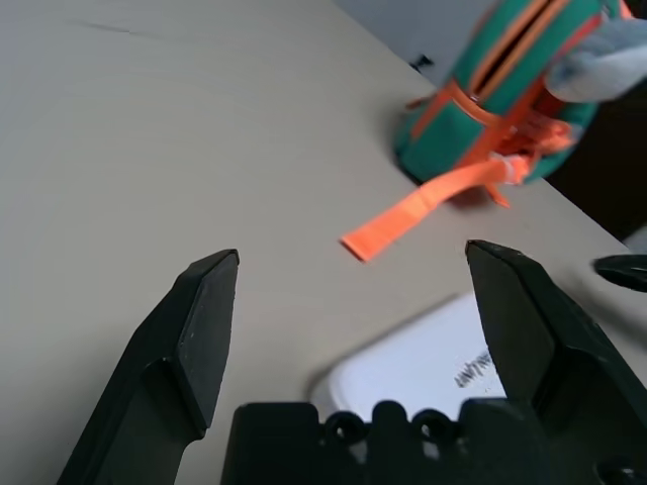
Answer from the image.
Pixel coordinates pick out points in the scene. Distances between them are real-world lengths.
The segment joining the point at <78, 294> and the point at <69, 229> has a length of 4.1 cm.
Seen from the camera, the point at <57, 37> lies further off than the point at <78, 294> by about 11.9 cm.
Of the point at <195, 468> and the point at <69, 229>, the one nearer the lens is the point at <195, 468>.
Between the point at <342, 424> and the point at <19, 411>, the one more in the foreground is the point at <342, 424>.
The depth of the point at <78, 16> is 34.3 cm.
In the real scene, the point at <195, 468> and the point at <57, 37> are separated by 33.2 cm, point to point.
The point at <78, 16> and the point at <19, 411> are 34.0 cm apart.
